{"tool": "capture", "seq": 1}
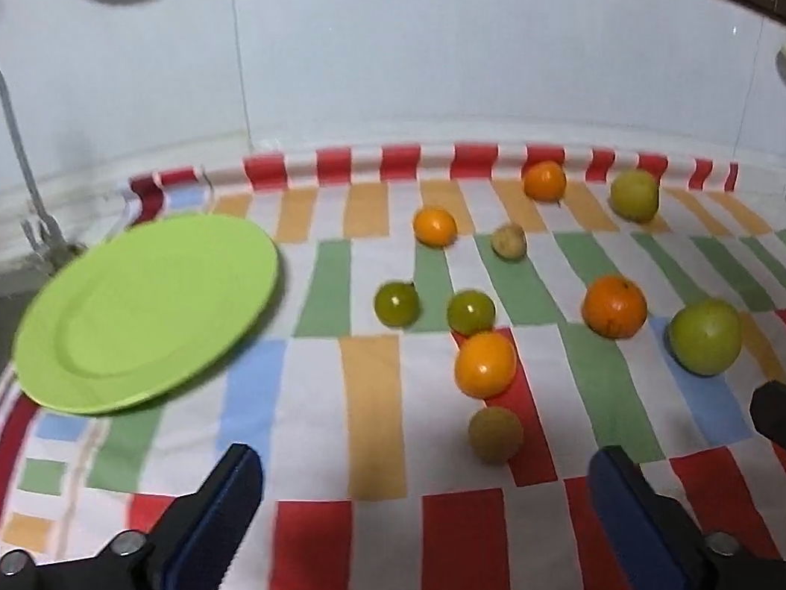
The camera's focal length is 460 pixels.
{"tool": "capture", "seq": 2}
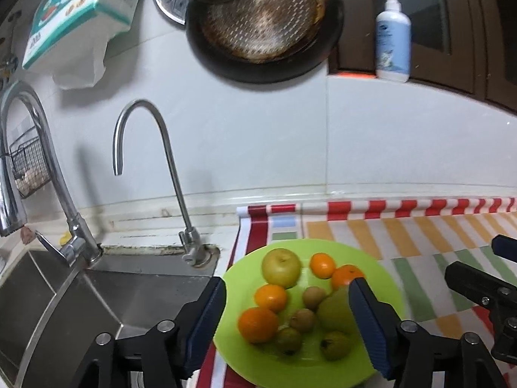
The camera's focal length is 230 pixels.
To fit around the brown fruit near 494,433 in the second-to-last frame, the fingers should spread 2.7 centimeters.
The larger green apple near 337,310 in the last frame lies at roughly 20.4 centimeters from the camera.
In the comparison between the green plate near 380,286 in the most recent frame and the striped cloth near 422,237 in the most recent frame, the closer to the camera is the green plate.
